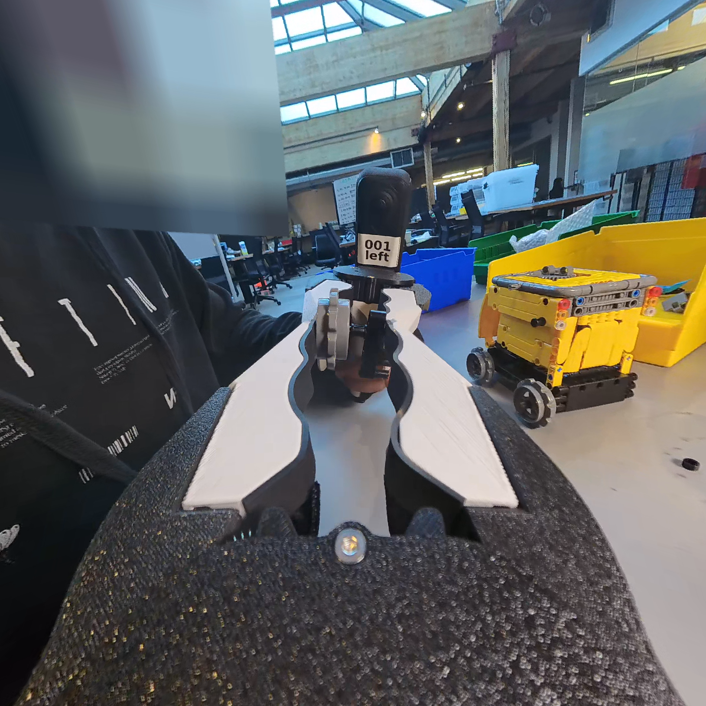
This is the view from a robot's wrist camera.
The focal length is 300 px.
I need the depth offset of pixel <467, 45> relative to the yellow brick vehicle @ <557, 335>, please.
About 394.8 centimetres.

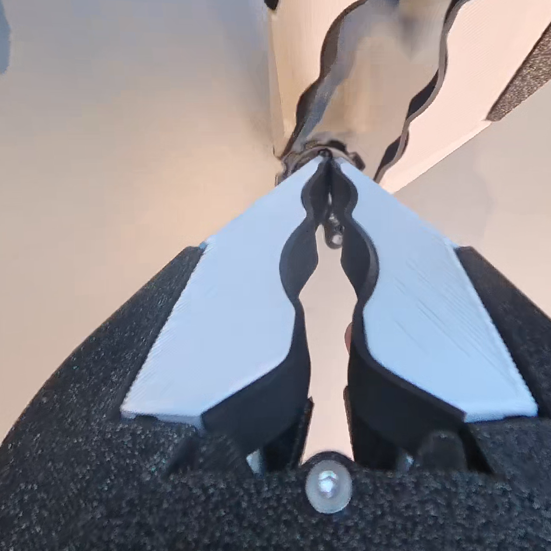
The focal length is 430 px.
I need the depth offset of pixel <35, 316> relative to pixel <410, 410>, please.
About 16.5 centimetres.

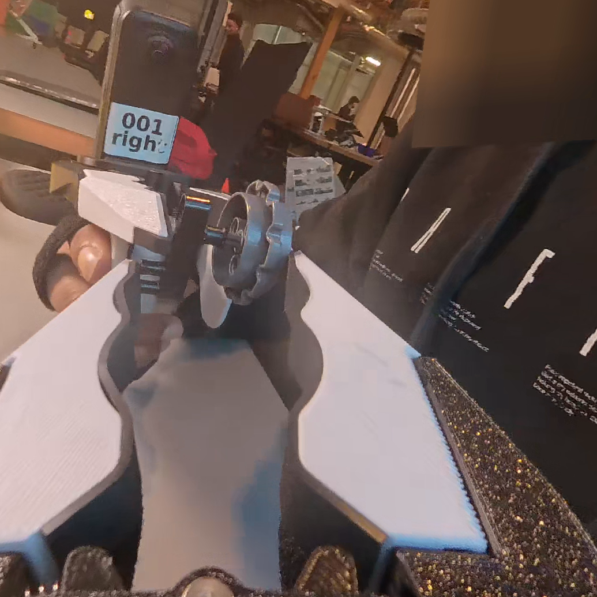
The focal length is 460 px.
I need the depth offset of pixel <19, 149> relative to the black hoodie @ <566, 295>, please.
About 33.8 centimetres.

